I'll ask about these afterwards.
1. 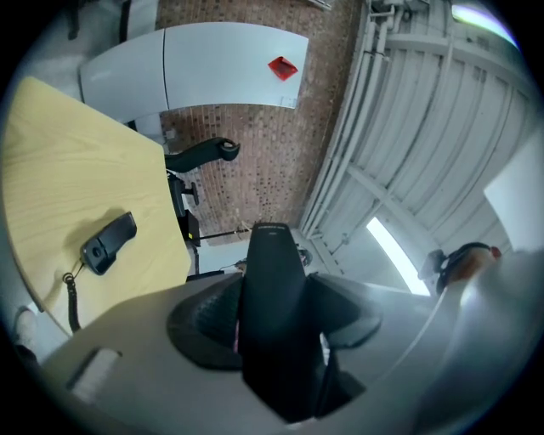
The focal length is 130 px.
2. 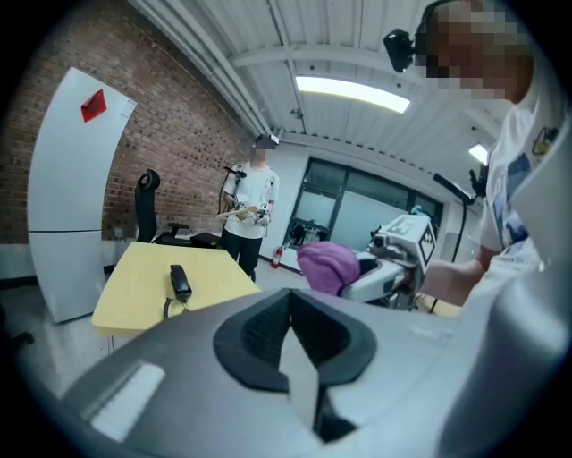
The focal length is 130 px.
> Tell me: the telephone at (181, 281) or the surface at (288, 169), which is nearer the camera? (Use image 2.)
the telephone at (181, 281)
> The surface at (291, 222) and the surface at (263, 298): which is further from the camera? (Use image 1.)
the surface at (291, 222)
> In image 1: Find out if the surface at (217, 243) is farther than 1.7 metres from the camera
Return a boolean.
true
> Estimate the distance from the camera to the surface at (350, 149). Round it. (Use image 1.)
1.4 metres
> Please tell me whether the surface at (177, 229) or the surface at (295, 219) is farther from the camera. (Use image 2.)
the surface at (295, 219)
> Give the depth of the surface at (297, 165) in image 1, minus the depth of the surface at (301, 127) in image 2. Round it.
-0.5 metres
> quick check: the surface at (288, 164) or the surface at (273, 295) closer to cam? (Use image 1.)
the surface at (273, 295)
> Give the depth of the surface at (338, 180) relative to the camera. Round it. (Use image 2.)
2.8 metres
